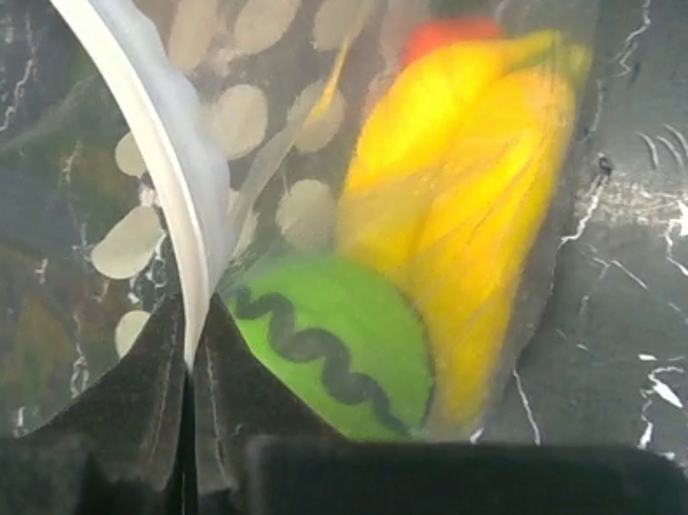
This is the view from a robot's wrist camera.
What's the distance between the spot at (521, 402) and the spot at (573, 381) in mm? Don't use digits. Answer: twenty-five millimetres
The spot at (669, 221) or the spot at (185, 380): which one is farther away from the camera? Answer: the spot at (669, 221)
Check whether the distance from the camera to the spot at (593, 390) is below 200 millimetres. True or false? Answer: false
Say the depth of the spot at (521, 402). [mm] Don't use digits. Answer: three hundred seventy-five millimetres
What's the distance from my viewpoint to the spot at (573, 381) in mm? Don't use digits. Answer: three hundred seventy millimetres
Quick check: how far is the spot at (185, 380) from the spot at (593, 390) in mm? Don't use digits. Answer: three hundred millimetres
